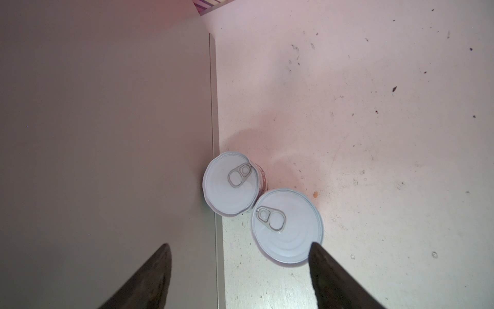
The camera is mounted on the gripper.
how wide the can at x=234, y=179 is?
a. 38 millimetres
b. 76 millimetres
c. 150 millimetres
-> b. 76 millimetres
